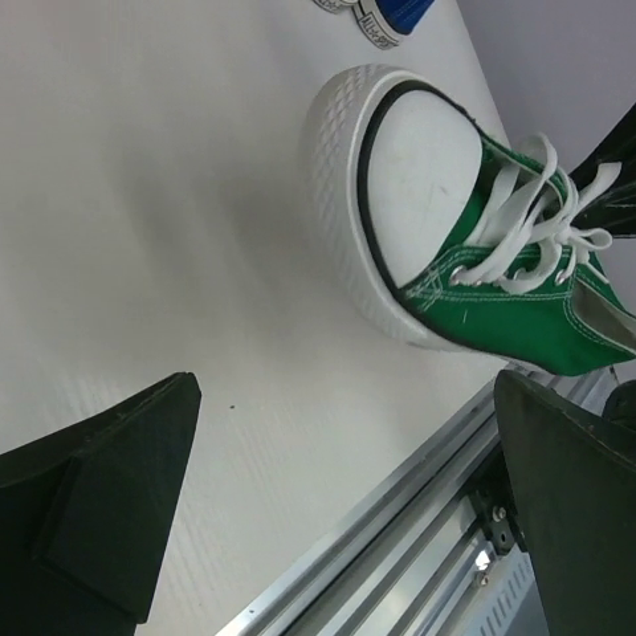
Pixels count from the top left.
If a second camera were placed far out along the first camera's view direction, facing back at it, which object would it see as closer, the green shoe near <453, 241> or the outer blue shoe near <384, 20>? the outer blue shoe
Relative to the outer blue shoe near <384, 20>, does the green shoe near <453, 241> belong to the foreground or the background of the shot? the foreground
